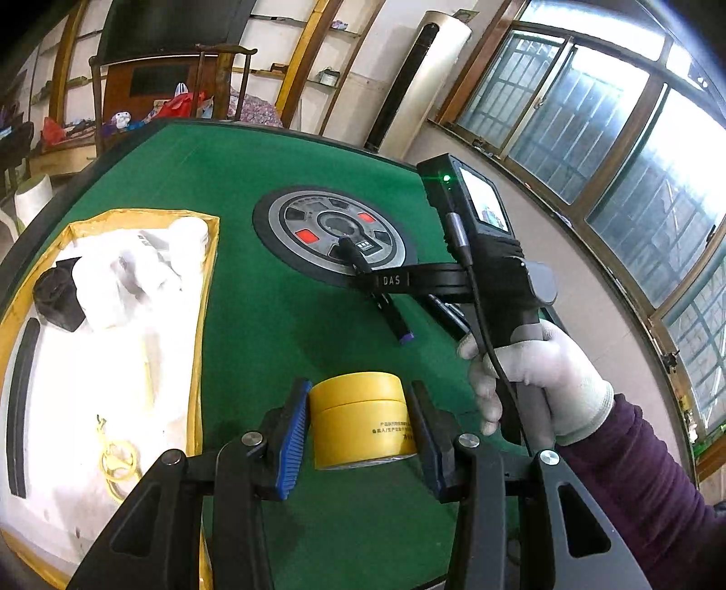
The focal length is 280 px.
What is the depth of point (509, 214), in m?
1.280
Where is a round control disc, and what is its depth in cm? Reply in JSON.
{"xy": [334, 243], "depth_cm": 33.8}
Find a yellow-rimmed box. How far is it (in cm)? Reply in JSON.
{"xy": [207, 291], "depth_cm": 17.4}
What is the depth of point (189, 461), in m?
0.068
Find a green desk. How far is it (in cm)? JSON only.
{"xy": [272, 341], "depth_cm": 22.0}
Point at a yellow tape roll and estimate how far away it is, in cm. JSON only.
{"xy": [361, 420], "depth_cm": 9.4}
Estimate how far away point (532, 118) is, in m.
1.163
